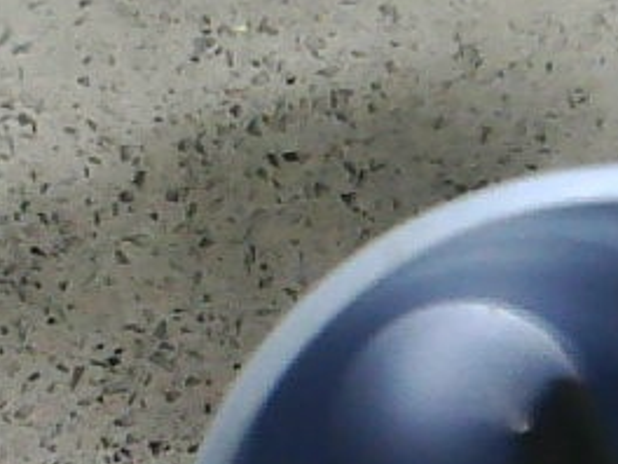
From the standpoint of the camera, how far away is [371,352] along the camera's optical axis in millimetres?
190

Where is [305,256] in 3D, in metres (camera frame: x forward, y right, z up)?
(0.203, -0.001, -0.004)

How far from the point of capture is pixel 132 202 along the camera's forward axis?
0.666 feet

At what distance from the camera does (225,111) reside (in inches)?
8.04

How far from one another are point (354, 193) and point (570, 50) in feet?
0.150

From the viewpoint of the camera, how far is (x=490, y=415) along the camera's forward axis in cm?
18.9

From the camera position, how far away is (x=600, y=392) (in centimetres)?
17.4

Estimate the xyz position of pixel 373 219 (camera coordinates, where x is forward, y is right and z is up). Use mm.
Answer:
(204, 11, 2)

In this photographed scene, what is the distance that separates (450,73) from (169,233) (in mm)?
57

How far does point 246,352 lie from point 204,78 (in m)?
0.049

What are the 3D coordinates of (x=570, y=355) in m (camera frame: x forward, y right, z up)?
(0.185, 0.042, -0.020)

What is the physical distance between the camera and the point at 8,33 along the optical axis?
204mm

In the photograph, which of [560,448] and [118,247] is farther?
[118,247]

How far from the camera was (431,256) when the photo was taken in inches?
6.89

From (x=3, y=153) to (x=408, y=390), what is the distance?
0.270 ft

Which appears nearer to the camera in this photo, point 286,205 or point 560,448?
point 560,448

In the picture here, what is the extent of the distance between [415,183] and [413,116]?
1.2 centimetres

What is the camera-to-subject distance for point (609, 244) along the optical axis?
0.157m

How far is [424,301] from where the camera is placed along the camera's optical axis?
7.42 inches

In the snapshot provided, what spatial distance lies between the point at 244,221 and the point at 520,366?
5.4 cm
